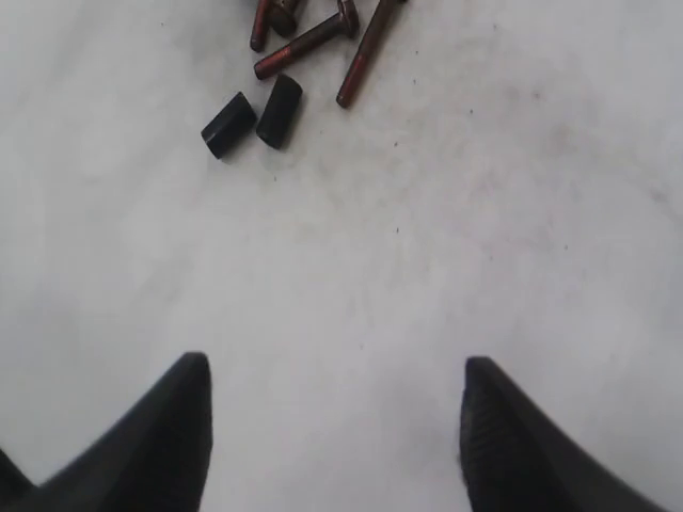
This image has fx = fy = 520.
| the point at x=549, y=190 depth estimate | 26.2 centimetres |
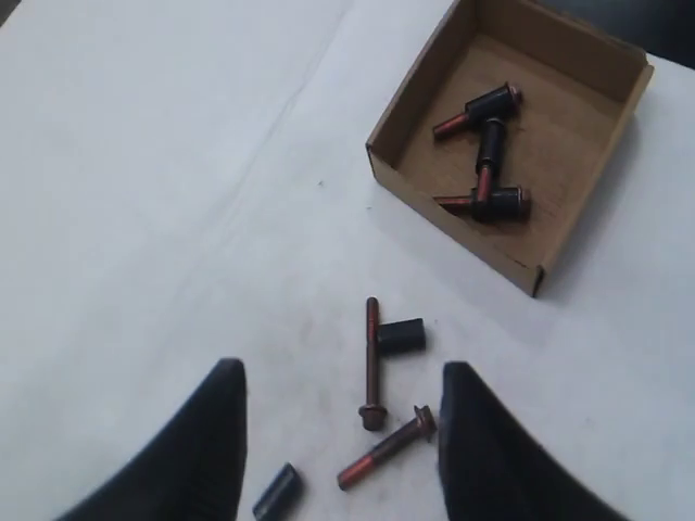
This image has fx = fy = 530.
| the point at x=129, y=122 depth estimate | 48.0 centimetres |
